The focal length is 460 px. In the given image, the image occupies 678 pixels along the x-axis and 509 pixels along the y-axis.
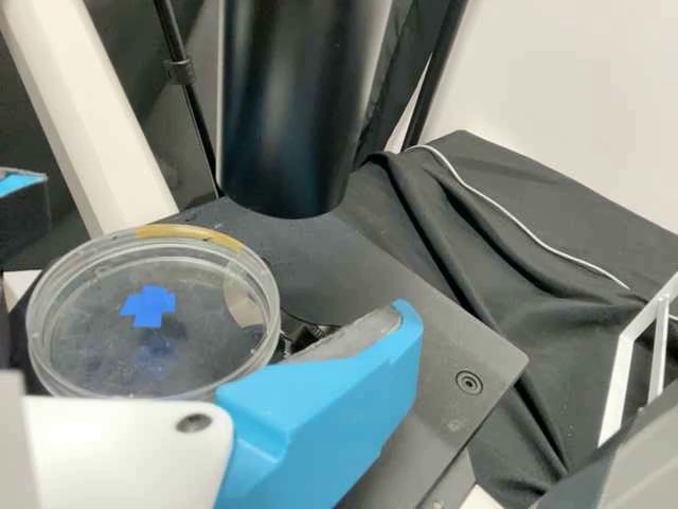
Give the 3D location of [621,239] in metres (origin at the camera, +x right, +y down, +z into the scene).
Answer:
(0.436, -0.024, 0.732)

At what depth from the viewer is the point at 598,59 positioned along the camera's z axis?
0.76m

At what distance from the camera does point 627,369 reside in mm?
505

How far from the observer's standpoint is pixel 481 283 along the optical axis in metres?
0.57

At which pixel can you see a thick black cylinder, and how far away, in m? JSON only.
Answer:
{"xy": [281, 105], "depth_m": 0.129}

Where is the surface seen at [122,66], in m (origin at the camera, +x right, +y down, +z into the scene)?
(-0.374, -0.319, 0.792)

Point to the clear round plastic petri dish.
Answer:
(101,356)

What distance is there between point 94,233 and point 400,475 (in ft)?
0.69

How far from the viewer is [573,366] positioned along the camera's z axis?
495 millimetres

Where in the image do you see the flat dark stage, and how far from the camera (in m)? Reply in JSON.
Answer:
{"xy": [457, 334], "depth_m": 0.237}

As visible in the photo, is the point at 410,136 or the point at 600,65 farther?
the point at 410,136

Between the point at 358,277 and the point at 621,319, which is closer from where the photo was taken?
the point at 358,277

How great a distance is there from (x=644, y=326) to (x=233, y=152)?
55.6 cm

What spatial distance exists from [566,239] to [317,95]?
66.3 centimetres

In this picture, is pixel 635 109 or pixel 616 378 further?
pixel 635 109

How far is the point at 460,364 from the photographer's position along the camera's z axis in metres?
0.22

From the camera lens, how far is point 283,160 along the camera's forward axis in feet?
0.46

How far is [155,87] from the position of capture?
852mm

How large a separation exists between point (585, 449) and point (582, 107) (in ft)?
1.98

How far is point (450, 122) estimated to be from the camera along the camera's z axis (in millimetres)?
965
